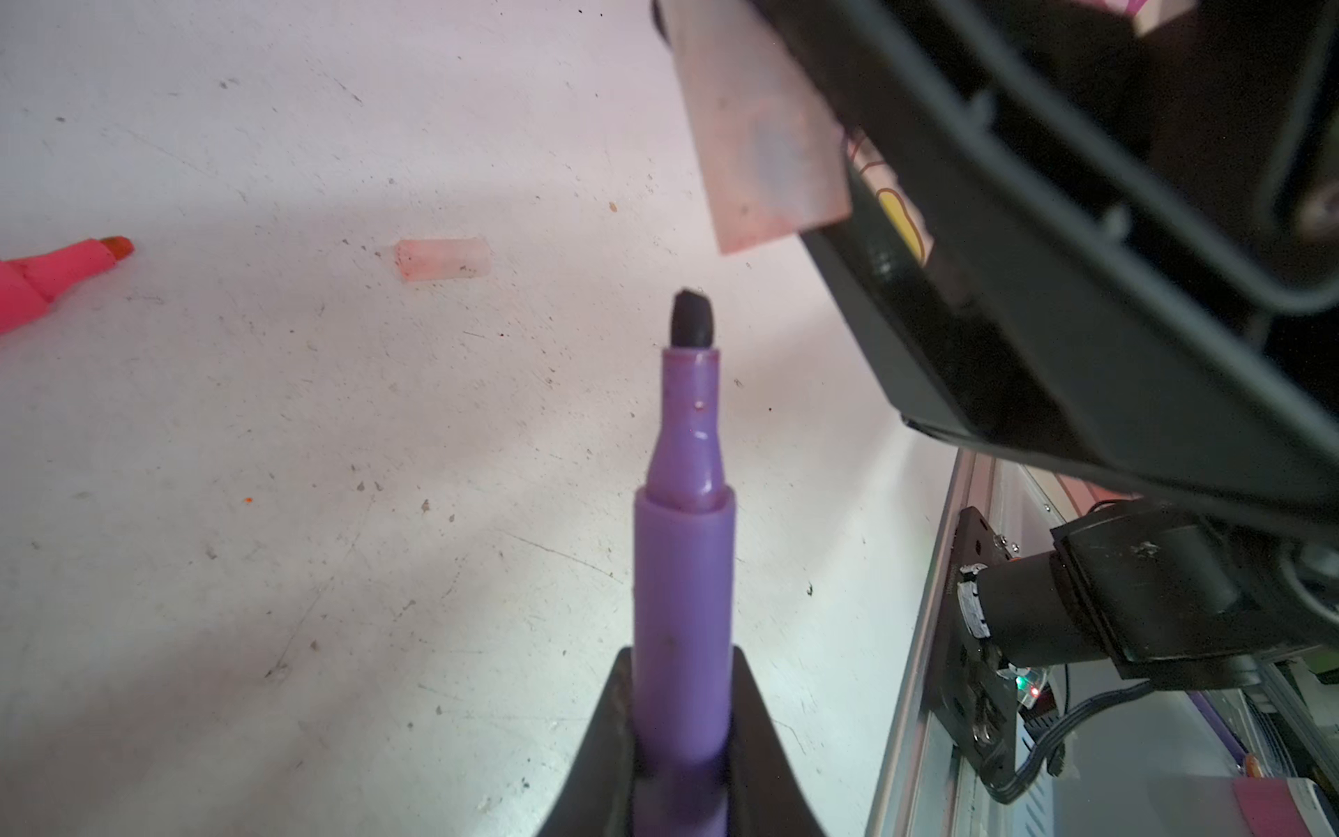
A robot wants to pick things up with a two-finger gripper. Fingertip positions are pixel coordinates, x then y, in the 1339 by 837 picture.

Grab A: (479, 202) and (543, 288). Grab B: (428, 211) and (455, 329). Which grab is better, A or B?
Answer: B

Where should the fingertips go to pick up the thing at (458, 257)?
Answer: [[433, 230], [456, 306]]

